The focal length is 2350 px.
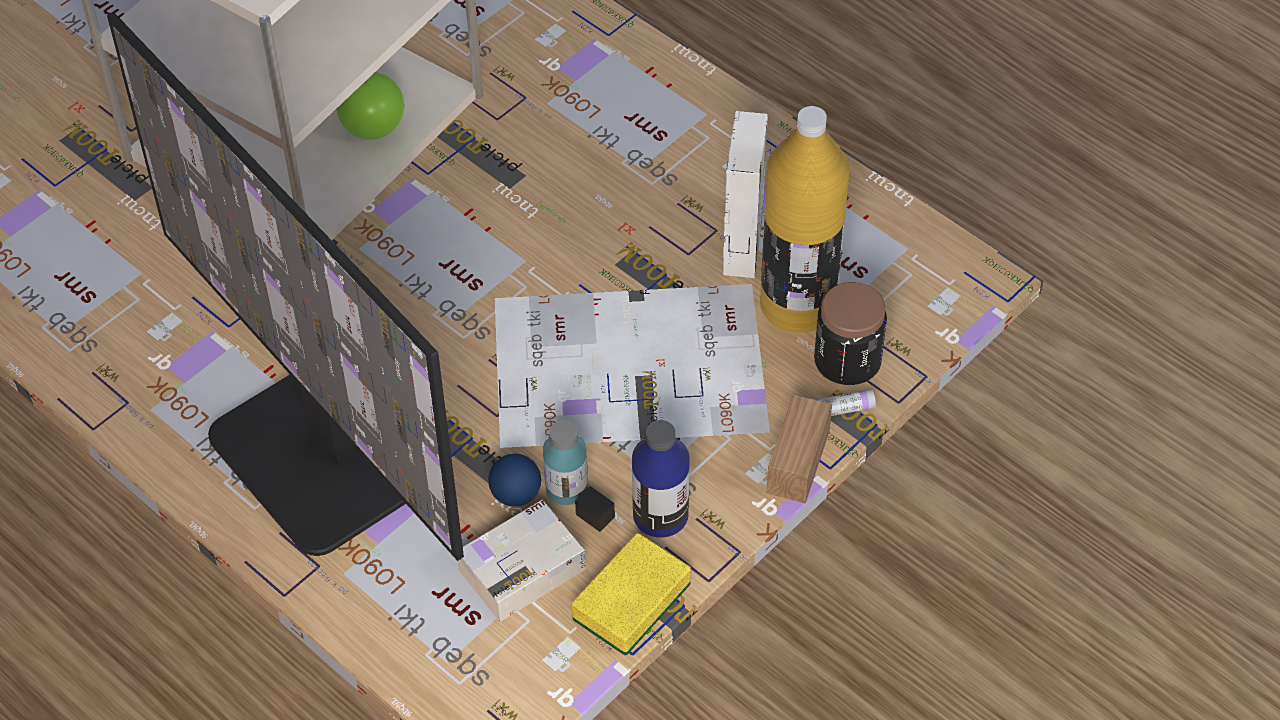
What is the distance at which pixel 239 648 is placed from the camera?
3.453 metres

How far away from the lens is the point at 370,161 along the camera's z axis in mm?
2813

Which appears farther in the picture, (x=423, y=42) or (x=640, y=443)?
(x=423, y=42)

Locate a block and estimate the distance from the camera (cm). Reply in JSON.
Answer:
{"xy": [799, 448], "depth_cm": 251.3}

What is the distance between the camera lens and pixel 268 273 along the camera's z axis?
2.344m

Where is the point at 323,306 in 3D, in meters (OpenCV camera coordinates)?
(-0.303, -0.051, 2.251)

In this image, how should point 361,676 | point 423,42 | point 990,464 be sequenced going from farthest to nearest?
1. point 990,464
2. point 423,42
3. point 361,676

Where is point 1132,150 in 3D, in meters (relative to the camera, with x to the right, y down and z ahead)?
(0.843, -0.359, 4.029)

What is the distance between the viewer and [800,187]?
2483mm

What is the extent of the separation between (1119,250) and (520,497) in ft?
5.596

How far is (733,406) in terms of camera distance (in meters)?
2.610

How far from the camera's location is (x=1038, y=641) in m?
3.450

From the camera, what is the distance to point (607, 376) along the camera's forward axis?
263.7cm

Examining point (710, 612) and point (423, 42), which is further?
point (710, 612)

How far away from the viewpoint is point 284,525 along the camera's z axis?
8.230ft

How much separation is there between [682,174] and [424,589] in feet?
2.105

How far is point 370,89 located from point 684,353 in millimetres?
499

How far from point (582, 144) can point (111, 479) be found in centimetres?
117.3
